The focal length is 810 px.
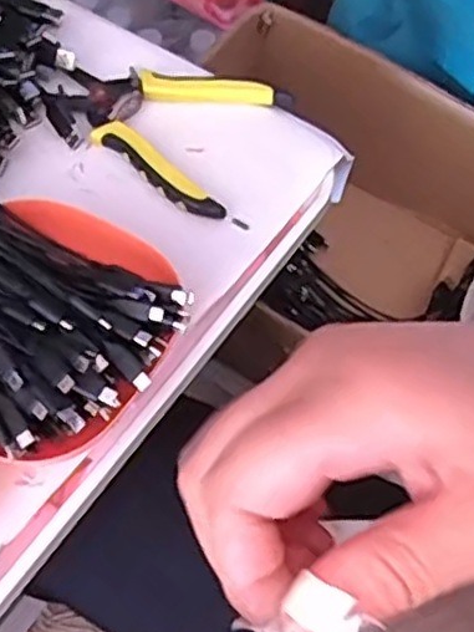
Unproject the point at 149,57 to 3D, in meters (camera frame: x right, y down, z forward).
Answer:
(-0.061, -0.180, 0.553)

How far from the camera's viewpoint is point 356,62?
0.752 meters

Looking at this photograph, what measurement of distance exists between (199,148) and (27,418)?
0.223 metres

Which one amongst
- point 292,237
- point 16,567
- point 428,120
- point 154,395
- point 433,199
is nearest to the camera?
point 16,567

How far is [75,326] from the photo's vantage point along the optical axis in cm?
38.9

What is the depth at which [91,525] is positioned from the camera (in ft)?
1.627

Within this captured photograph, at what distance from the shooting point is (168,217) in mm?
481

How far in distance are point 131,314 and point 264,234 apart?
11.7 centimetres

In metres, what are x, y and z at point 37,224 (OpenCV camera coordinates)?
(-0.111, -0.051, 0.449)

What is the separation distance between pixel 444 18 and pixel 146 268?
436 millimetres

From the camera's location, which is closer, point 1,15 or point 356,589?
point 356,589

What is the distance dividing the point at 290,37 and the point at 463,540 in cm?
64.8

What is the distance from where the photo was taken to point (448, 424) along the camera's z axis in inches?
7.60

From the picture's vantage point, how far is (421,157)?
2.657 ft

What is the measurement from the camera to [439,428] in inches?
7.58

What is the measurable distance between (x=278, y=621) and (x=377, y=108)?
66.2 cm

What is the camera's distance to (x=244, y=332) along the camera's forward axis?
2.125ft

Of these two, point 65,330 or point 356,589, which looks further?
point 65,330

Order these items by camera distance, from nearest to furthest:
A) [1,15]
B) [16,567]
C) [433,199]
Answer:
[16,567], [1,15], [433,199]

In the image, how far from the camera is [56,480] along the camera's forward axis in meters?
0.397

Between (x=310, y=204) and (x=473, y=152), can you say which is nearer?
(x=310, y=204)

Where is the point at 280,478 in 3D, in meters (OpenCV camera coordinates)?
(0.010, 0.038, 0.194)
